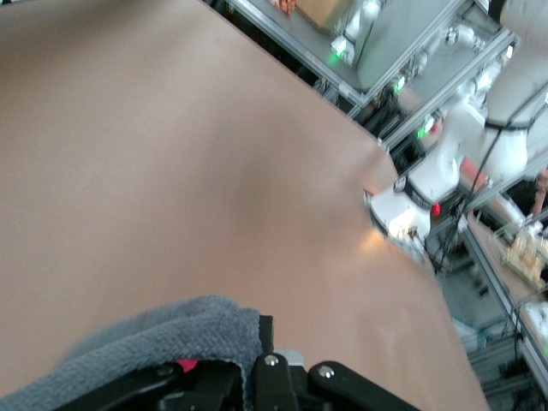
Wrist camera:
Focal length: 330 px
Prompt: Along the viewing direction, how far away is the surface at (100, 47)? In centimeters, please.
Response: 68.8

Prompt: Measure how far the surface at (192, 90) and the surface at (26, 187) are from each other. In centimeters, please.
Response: 49.4

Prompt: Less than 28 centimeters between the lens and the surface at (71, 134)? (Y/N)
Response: N

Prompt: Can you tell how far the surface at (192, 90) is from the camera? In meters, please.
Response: 0.811

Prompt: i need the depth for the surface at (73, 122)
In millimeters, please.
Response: 515

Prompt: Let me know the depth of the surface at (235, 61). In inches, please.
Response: 44.4

